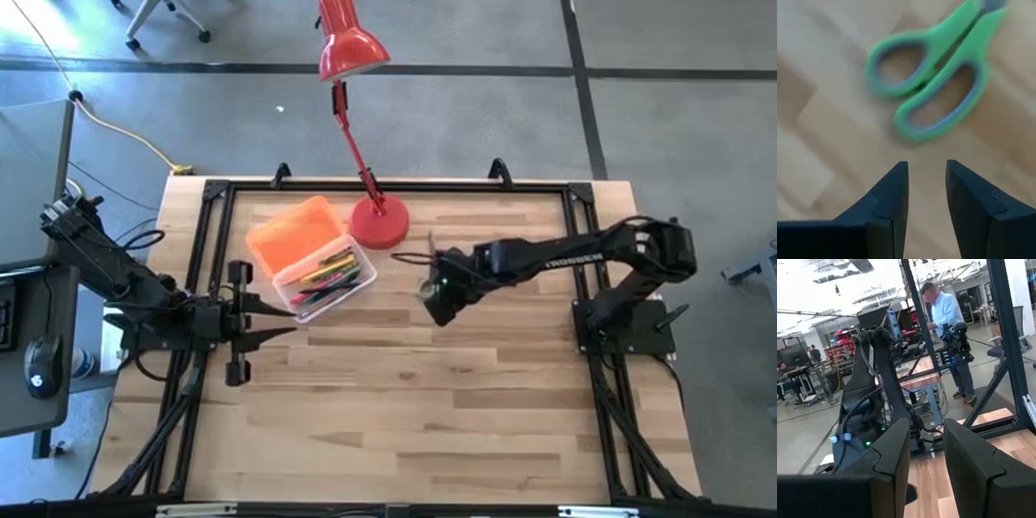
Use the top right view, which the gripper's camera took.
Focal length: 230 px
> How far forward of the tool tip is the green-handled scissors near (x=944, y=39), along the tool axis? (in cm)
Around 6.6 cm forward.
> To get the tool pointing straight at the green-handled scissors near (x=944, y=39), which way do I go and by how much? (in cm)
About 1.6 cm right and 5.8 cm up.
